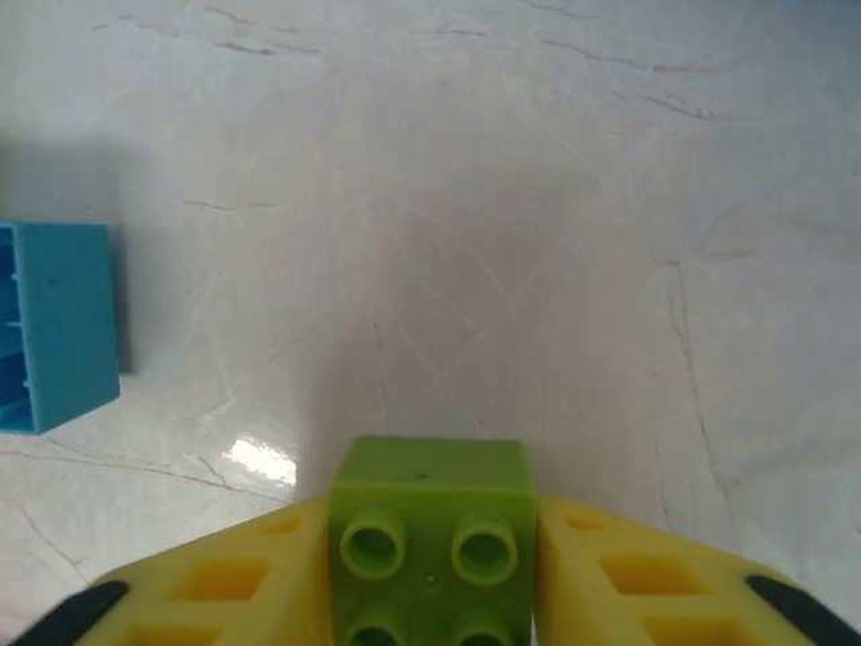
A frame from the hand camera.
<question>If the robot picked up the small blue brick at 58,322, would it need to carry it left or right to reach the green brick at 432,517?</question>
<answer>Right.</answer>
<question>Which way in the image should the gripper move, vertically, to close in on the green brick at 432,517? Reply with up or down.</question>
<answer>Up.</answer>
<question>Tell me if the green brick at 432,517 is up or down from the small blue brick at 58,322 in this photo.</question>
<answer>Down.</answer>
